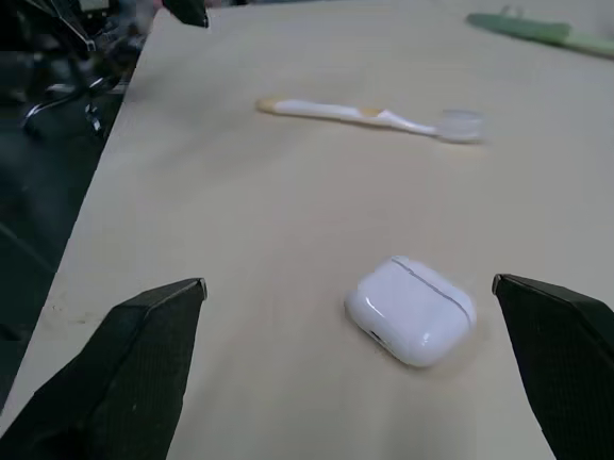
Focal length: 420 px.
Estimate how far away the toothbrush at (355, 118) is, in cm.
33.3
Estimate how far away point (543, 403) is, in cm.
8.1
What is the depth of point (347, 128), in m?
0.329
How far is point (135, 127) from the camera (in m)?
0.333
